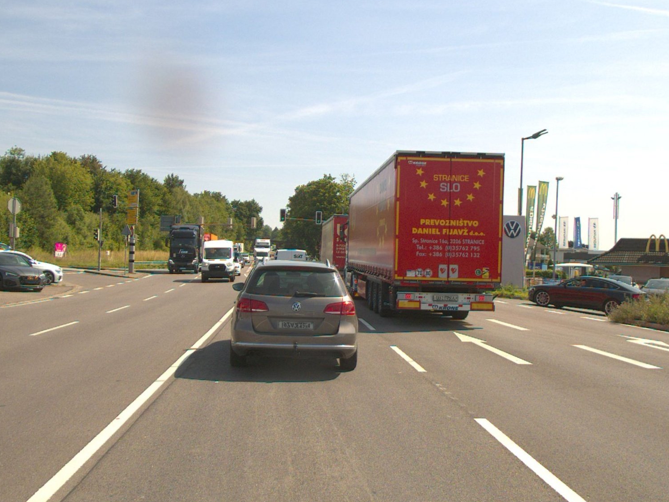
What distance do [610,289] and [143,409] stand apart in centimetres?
2406

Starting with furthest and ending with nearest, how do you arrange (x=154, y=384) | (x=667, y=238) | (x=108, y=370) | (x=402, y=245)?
(x=667, y=238) > (x=402, y=245) > (x=108, y=370) > (x=154, y=384)

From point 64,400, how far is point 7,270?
23.6m

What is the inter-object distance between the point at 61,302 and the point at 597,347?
60.0 ft

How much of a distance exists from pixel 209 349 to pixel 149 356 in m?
1.09

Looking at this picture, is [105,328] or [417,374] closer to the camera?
[417,374]

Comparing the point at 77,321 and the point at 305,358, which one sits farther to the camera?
the point at 77,321

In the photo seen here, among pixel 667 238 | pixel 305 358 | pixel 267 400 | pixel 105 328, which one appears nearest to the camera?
pixel 267 400

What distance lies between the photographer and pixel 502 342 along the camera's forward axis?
13.9 meters

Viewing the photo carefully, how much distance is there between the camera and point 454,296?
17234mm

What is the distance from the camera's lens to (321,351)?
9.00 metres

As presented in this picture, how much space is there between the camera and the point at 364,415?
709 centimetres

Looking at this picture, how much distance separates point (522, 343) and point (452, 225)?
3.89 meters

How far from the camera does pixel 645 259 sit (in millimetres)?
51091

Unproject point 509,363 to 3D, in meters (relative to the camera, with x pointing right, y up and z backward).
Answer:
(2.66, -1.63, -11.11)

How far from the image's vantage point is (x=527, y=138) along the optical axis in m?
40.1

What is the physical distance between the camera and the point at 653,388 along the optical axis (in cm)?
911

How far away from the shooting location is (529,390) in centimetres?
888

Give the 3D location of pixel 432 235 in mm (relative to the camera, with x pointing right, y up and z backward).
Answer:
(2272, 337, -16912)

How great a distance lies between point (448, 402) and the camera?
26.0 ft

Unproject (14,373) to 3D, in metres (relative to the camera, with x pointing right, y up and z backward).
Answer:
(-4.26, -1.55, -9.47)

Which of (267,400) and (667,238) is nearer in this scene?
(267,400)

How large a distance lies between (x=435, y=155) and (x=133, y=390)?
34.9ft
